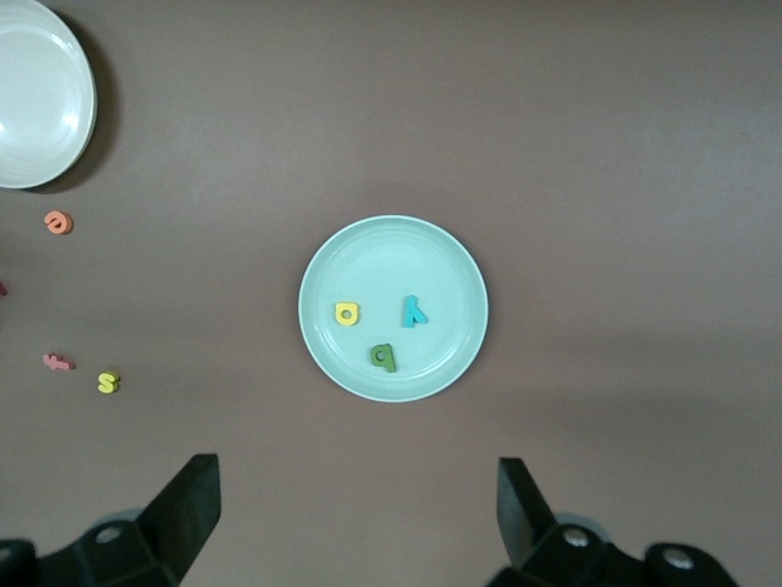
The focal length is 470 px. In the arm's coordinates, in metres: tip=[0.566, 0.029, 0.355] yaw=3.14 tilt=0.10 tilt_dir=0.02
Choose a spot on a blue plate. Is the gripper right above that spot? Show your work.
Blue plate: at (417, 287)
Spot straight below the gripper: (414, 312)
Gap right in the image: about 0.004 m
Gap up in the image: about 0.026 m
Image right, in the arm's axes = (cos(yaw), sin(yaw)) = (cos(3.14), sin(3.14)) = (-1.000, 0.002)
Image up, in the arm's axes = (-sin(yaw), cos(yaw)) = (-0.002, -1.000)
Move = gap right * image right + gap up * image up = 0.004 * (-1.000, 0.002) + 0.026 * (-0.002, -1.000) = (-0.004, -0.026) m
Target = tip + move = (0.566, 0.029) + (-0.004, -0.026) = (0.562, 0.003) m
Distance to move = sqrt((-0.004)^2 + (-0.026)^2) = 0.026 m
Lined up (within 0.02 m)? 0.026 >= 0.02, so no
